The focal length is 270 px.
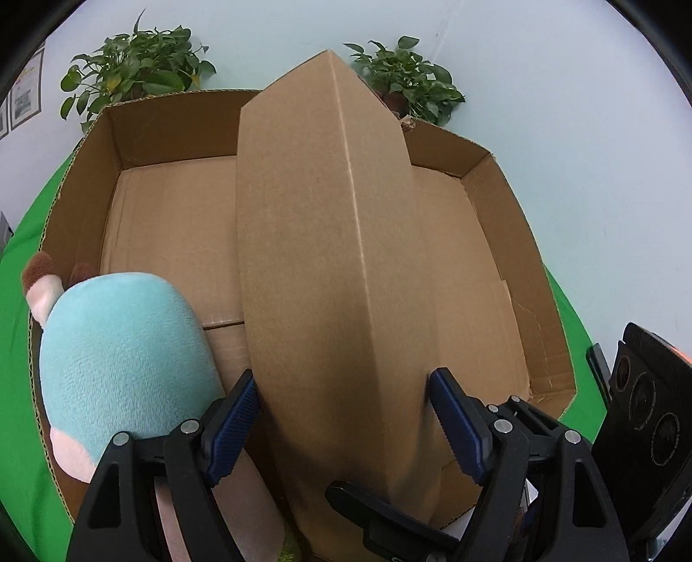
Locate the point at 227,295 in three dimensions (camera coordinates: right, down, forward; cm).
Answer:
(-7.9, -0.3, 16.4)

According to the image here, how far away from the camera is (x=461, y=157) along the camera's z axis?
276 millimetres

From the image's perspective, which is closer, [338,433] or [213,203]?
[338,433]

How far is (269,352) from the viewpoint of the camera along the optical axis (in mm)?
105

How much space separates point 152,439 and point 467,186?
0.415 meters

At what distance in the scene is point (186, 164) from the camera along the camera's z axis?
17.5 centimetres

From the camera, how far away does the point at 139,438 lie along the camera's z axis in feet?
0.211

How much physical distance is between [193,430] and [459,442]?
0.090 m

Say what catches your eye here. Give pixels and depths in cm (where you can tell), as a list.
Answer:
- large open cardboard carton [515,242]: 28.8 cm
- light blue plush toy [121,350]
- green cloth [22,329]
- small closed cardboard box [329,268]: 9.1 cm

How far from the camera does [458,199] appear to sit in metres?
0.309

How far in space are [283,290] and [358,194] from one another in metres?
0.046

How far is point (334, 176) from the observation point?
8.7 centimetres

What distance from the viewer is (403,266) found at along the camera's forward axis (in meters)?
0.109

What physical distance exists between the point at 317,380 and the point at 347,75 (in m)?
0.134

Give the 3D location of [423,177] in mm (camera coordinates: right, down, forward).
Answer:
(93, -148, 285)

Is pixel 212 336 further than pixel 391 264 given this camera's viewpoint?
Yes

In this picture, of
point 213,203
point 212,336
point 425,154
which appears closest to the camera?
point 212,336

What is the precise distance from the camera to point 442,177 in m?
0.305
